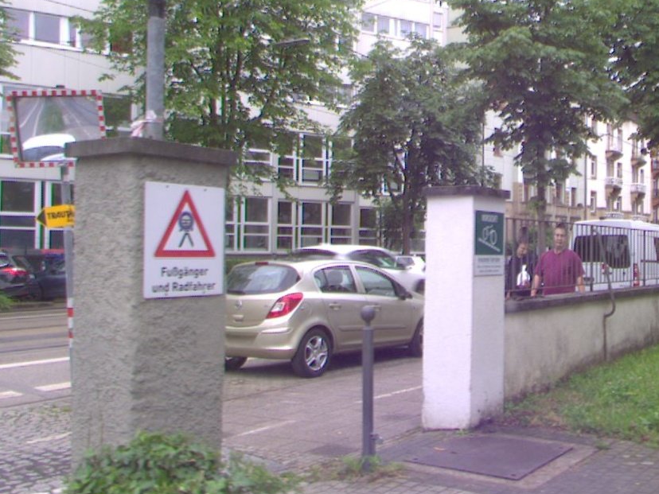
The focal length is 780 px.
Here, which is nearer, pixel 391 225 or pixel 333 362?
pixel 333 362

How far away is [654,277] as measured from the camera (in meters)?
10.3

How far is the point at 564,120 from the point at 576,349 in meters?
10.5

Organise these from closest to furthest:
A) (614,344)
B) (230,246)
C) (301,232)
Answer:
(230,246) < (614,344) < (301,232)

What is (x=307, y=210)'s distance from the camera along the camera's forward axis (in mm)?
50332

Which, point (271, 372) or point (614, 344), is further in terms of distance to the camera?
point (271, 372)

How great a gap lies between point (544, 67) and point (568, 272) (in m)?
8.80

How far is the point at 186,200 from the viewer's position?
3972 mm

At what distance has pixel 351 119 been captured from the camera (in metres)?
46.5

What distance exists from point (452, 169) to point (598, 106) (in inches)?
898

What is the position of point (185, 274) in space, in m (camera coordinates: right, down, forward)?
(-0.66, 0.13, 3.95)

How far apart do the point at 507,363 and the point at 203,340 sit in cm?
333

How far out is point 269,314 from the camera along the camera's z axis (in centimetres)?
970

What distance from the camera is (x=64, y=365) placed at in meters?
11.5

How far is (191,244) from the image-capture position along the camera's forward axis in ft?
13.1

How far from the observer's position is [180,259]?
396cm

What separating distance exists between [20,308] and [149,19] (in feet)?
65.7

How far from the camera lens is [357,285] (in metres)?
11.0

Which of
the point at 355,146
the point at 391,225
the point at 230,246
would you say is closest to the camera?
the point at 230,246

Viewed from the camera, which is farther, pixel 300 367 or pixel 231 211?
pixel 300 367

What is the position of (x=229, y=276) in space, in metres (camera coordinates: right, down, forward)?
(-0.48, 0.14, 4.10)

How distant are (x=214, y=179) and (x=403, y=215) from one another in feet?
121

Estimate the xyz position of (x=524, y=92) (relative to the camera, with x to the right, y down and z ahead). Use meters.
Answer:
(3.95, -3.02, 15.43)
